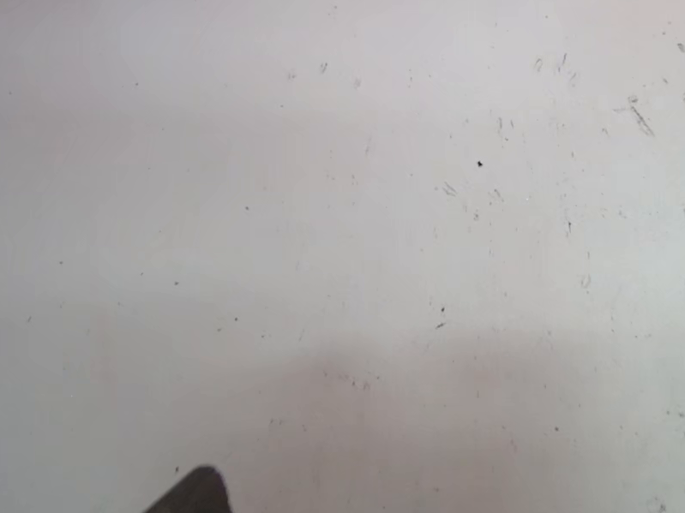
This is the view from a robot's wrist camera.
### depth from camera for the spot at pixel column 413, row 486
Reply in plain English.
The spot at pixel column 413, row 486 sits about 165 mm away.

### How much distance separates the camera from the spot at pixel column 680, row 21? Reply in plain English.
The spot at pixel column 680, row 21 sits about 237 mm away.

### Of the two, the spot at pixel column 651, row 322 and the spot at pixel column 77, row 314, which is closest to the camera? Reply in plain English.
The spot at pixel column 651, row 322.

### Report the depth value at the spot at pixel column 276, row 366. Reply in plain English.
It's about 192 mm away.

